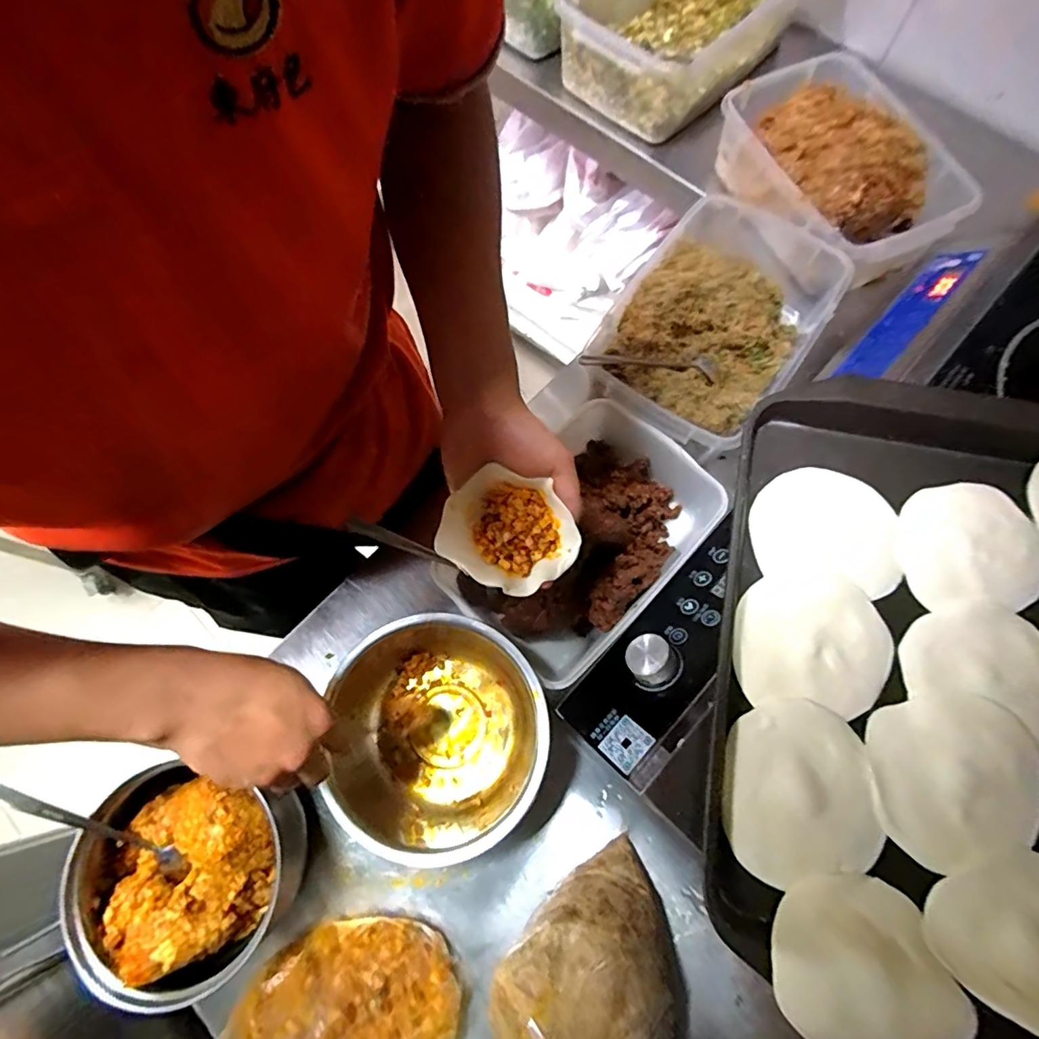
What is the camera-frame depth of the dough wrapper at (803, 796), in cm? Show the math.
Edges: (785, 700), (785, 891)
Actual size across the view ≈ 12.9 cm
Apparent size = 891 − 700 = 191 px
Focal length ≈ 540 px
Distance from the camera = focal length × actual size ÷ apparent size = 540 × 12.9 ÷ 191 = 36.5 cm
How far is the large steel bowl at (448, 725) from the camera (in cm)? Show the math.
Edges: (433, 613), (433, 868)
Actual size across the view ≈ 24.8 cm
Apparent size = 868 − 613 = 255 px
Distance from the camera = focal length × actual size ÷ apparent size = 540 × 24.8 ÷ 255 = 52.5 cm
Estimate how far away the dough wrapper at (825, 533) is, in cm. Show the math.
Edges: (749, 533), (895, 533)
Actual size across the view ≈ 11.2 cm
Apparent size = 895 − 749 = 146 px
Distance from the camera = focal length × actual size ÷ apparent size = 540 × 11.2 ÷ 146 = 41.4 cm
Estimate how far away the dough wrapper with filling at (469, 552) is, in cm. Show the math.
Edges: (434, 538), (581, 537)
Actual size across the view ≈ 11.0 cm
Apparent size = √((581 − 434)² + (538 − 537)²) = 147 px
Distance from the camera = focal length × actual size ÷ apparent size = 540 × 11.0 ÷ 147 = 40.4 cm
